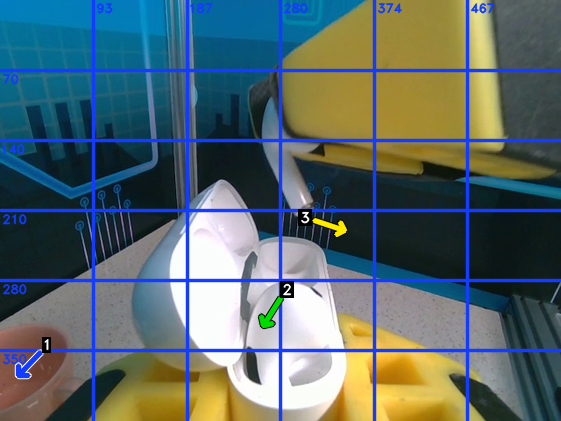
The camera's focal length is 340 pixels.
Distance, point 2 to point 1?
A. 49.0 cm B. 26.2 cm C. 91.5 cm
A. 49.0 cm
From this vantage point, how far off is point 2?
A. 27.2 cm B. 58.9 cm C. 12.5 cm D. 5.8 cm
D. 5.8 cm
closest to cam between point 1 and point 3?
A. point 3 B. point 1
B. point 1
